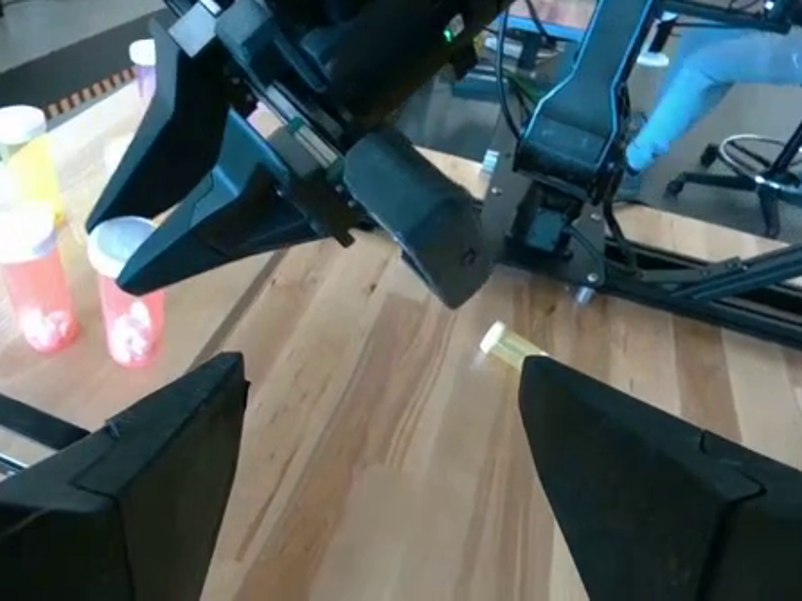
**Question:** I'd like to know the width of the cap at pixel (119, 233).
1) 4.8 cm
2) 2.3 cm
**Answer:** 2

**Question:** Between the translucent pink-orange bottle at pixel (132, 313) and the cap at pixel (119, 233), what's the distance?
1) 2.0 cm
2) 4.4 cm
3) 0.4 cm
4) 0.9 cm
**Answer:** 2

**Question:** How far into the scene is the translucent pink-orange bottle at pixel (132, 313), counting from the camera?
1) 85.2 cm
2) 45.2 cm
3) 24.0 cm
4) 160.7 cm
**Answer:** 3

